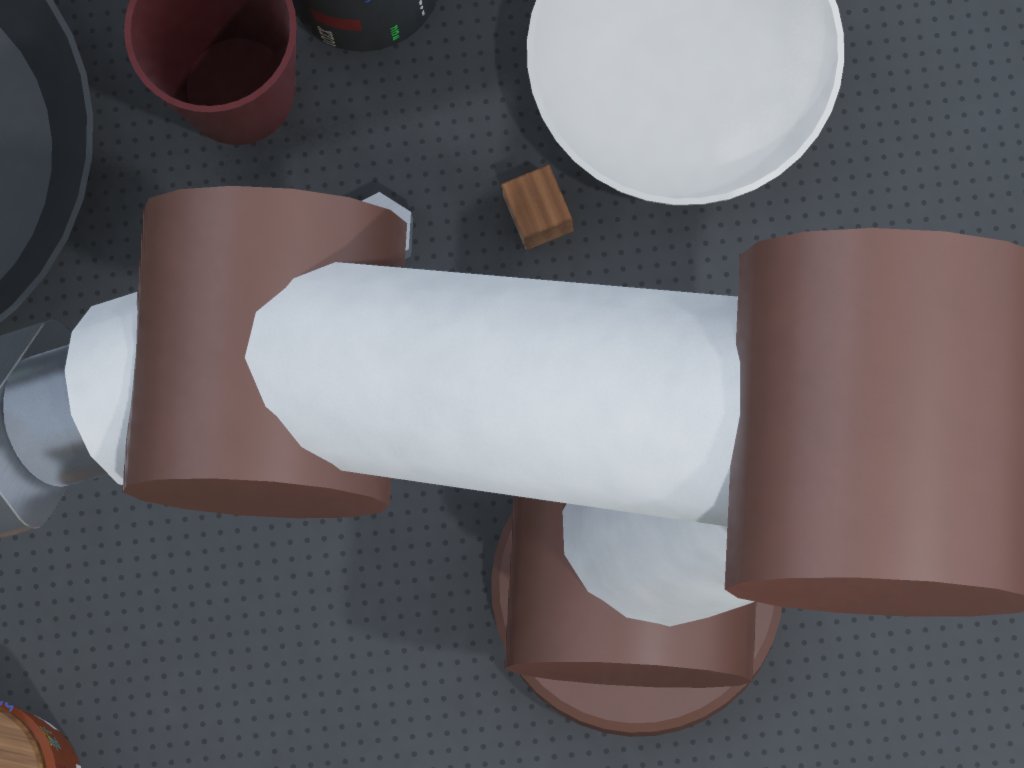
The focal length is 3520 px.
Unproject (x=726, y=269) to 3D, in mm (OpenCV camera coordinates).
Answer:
(105, -56, 1720)

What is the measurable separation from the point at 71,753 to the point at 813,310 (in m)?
0.640

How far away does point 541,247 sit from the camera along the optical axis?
1.725 m

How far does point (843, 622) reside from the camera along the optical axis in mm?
1688

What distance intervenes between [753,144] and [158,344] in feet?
1.479

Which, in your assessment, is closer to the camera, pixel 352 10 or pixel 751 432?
pixel 751 432

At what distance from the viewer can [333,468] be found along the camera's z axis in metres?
1.346

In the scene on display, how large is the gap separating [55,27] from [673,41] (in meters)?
0.303

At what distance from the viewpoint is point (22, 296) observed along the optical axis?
5.530 feet

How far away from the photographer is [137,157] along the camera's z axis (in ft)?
5.714

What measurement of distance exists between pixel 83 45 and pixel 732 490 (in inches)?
26.70

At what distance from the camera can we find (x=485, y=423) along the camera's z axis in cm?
125.8

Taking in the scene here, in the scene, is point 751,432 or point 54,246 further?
point 54,246

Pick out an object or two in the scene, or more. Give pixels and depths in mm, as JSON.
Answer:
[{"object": "block", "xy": [537, 207], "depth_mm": 1700}, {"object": "bowl", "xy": [685, 89], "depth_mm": 1732}]

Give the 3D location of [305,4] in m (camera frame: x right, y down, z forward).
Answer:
(-0.099, -0.182, 1.686)

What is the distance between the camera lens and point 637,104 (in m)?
1.732

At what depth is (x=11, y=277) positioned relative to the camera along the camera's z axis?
171.8cm

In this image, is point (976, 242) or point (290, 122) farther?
point (290, 122)
